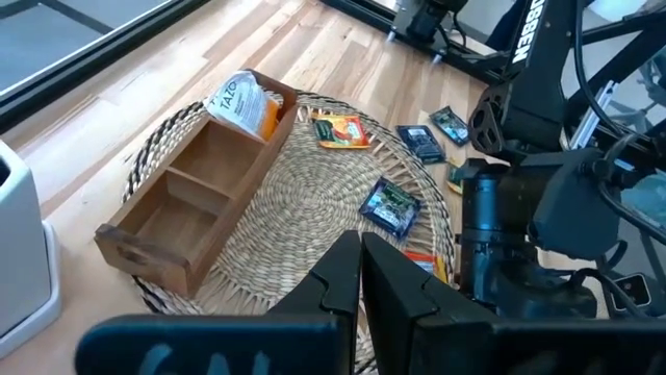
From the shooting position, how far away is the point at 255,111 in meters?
0.370

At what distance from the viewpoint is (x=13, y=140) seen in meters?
0.328

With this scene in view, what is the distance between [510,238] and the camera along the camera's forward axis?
0.274 m

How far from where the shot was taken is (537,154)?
0.896ft

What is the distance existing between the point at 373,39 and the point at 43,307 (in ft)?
2.101

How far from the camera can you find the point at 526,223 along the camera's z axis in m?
0.253

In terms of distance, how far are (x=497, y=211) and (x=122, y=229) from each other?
0.304 m

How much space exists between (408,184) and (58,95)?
426 millimetres

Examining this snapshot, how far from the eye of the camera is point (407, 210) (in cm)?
41.8

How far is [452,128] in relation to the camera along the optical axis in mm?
566

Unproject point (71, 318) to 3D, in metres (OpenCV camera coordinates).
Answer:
(-0.206, 0.099, 0.259)

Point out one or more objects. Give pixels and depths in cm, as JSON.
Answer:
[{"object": "wicker mat", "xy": [302, 198], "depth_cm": 38.7}, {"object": "wooden box", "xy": [198, 198], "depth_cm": 31.9}]

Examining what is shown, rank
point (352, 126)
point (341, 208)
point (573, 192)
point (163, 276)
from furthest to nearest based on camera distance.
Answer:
1. point (352, 126)
2. point (341, 208)
3. point (163, 276)
4. point (573, 192)

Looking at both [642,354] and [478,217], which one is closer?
[642,354]

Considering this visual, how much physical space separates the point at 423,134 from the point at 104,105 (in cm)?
43.0

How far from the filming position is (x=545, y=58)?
295 mm

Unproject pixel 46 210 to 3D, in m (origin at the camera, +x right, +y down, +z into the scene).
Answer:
(-0.260, 0.018, 0.299)

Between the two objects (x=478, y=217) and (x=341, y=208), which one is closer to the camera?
(x=478, y=217)
